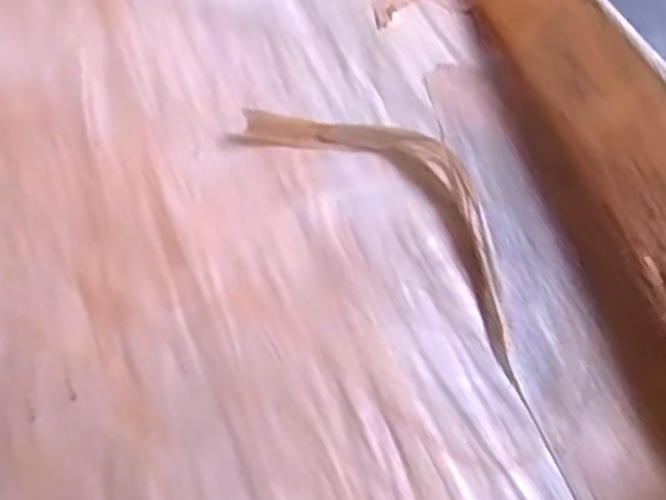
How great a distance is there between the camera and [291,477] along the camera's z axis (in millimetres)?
684

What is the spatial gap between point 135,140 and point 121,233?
15.9 centimetres

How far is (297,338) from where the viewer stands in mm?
777

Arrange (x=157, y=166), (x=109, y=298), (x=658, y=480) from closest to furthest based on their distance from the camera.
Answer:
(x=658, y=480)
(x=109, y=298)
(x=157, y=166)

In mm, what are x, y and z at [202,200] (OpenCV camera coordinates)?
(-160, -61, 902)

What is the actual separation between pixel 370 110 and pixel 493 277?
31.9 cm

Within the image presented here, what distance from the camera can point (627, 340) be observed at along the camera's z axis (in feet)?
2.574

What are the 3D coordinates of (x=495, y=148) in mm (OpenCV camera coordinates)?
(205, -128, 929)

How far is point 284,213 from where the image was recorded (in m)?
0.881

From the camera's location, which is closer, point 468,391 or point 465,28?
point 468,391

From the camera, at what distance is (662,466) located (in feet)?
2.219

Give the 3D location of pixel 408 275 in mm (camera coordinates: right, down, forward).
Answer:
(85, 29, 825)

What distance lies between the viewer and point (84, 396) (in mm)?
745

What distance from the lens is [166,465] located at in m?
0.699

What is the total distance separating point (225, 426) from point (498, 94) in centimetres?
58.6

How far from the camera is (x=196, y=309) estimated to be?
2.622ft

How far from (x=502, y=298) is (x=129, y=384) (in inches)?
15.80

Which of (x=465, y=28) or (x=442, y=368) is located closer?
(x=442, y=368)

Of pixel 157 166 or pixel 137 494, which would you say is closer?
pixel 137 494

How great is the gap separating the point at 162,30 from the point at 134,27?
1.69 inches

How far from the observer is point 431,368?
751 millimetres

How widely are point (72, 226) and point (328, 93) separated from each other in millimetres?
382

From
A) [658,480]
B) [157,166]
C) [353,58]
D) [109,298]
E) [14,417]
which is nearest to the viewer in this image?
[658,480]
